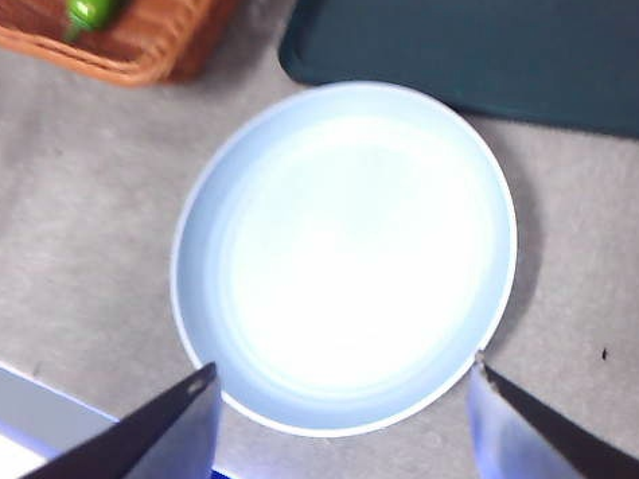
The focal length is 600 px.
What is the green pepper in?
The woven brown basket
Taking 50 centimetres as the threshold, is point (498, 287) beyond it from the camera?
No.
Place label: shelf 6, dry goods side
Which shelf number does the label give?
Shelf 6
Tell me how far into the scene the plate located at (346, 259) sits, measured from the camera. A rough figure will do. Say it as you would aloud.
Thirty-five centimetres.
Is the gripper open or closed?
Open
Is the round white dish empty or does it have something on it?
The round white dish is empty.
